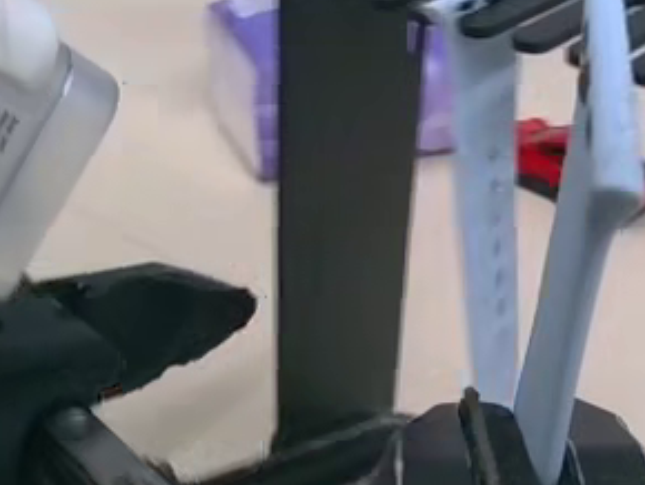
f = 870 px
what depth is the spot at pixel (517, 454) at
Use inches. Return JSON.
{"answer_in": 2.8}
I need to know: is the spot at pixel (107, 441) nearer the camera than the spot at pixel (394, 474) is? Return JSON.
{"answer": false}
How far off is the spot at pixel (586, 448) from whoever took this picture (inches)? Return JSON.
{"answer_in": 2.8}
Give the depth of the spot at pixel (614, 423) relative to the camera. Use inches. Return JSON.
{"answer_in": 3.0}
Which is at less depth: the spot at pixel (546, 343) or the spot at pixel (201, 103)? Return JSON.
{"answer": "spot at pixel (546, 343)"}
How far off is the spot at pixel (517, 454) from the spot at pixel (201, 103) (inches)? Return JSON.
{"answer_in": 18.1}
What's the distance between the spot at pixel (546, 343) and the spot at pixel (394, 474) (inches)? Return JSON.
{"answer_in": 0.6}
